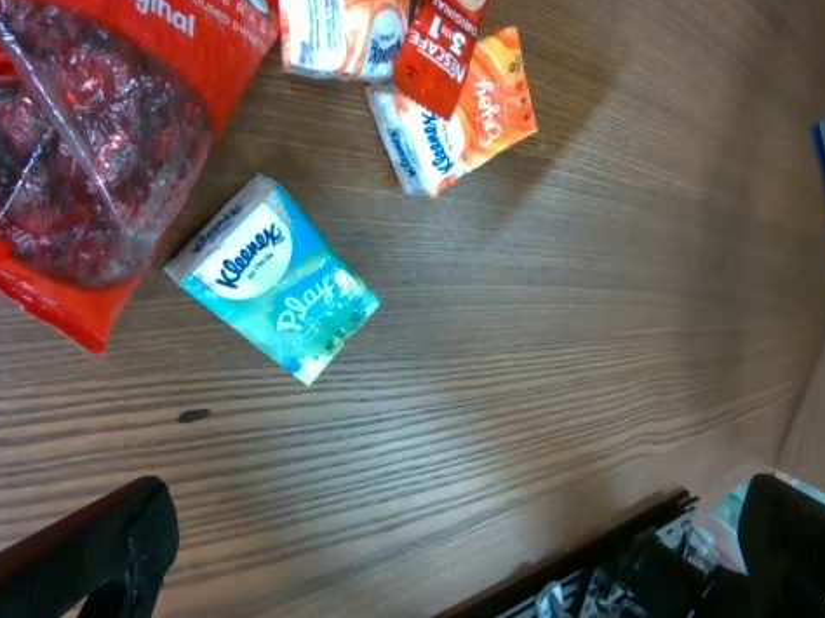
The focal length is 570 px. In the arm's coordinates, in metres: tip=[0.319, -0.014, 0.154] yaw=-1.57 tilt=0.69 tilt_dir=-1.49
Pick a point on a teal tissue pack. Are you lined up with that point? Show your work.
Teal tissue pack: pixel (258, 268)
Spot straight below the gripper: (197, 274)
Error right in the picture ≈ 0.021 m
Error up in the picture ≈ -0.002 m
Picture right, in the arm's axes = (cos(yaw), sin(yaw)) = (cos(-1.57), sin(-1.57)) = (0.001, -1.000)
Picture up, in the arm's axes = (-sin(yaw), cos(yaw)) = (1.000, 0.001)
Move = error right * picture right + error up * picture up = 0.021 * (0.001, -1.000) + (-0.002) * (1.000, 0.001) = (-0.002, -0.021) m
Target = tip + move = (0.319, -0.014) + (-0.002, -0.021) = (0.317, -0.035) m
Length of the move = sqrt((-0.002)^2 + (-0.021)^2) = 0.021 m
Lined up (within 0.02 m)? 0.021 >= 0.02, so no
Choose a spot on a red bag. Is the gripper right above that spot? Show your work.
Red bag: pixel (72, 87)
Spot straight below the gripper: (197, 274)
Error right in the picture ≈ -0.027 m
Error up in the picture ≈ 0.062 m
Picture right, in the arm's axes = (cos(yaw), sin(yaw)) = (cos(-1.57), sin(-1.57)) = (0.001, -1.000)
Picture up, in the arm's axes = (-sin(yaw), cos(yaw)) = (1.000, 0.001)
Move = error right * picture right + error up * picture up = -0.027 * (0.001, -1.000) + 0.062 * (1.000, 0.001) = (0.062, 0.027) m
Target = tip + move = (0.319, -0.014) + (0.062, 0.027) = (0.381, 0.013) m
Length of the move = sqrt(0.062^2 + 0.027^2) = 0.068 m
Lined up (within 0.02 m)? 0.068 >= 0.02, so no
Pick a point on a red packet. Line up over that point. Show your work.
Red packet: pixel (432, 61)
Spot straight below the gripper: (197, 274)
Error right in the picture ≈ 0.100 m
Error up in the picture ≈ 0.069 m
Picture right, in the arm's axes = (cos(yaw), sin(yaw)) = (cos(-1.57), sin(-1.57)) = (0.001, -1.000)
Picture up, in the arm's axes = (-sin(yaw), cos(yaw)) = (1.000, 0.001)
Move = error right * picture right + error up * picture up = 0.100 * (0.001, -1.000) + 0.069 * (1.000, 0.001) = (0.069, -0.100) m
Target = tip + move = (0.319, -0.014) + (0.069, -0.100) = (0.388, -0.114) m
Length of the move = sqrt(0.069^2 + (-0.100)^2) = 0.121 m
Lined up to begin with (within 0.02 m)? 0.121 >= 0.02, so no
